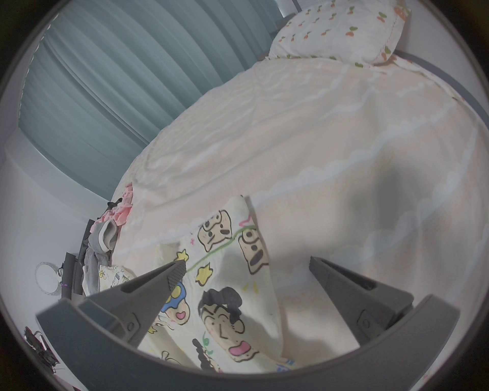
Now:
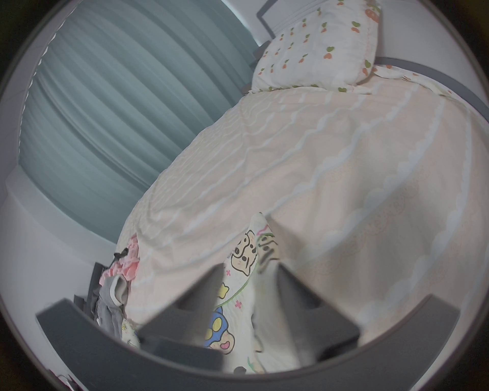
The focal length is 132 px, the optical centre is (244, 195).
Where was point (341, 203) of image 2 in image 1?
[345, 141]
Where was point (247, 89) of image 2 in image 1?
[264, 55]
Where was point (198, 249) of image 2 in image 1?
[194, 183]
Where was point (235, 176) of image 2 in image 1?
[242, 120]
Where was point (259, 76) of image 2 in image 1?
[279, 43]
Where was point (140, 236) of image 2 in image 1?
[135, 184]
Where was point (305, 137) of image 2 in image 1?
[316, 93]
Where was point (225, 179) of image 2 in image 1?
[230, 124]
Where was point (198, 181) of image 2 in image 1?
[202, 129]
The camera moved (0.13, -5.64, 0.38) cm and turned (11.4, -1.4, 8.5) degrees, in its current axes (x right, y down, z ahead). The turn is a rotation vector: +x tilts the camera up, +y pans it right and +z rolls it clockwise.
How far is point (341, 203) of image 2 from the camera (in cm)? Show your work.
Same point in image 1: (345, 141)
Lens distortion: too large to triangulate
Estimated depth: about 11.5 cm
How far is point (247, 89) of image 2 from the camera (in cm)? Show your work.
Same point in image 1: (264, 55)
Lens distortion: too large to triangulate
Estimated depth: about 92.1 cm
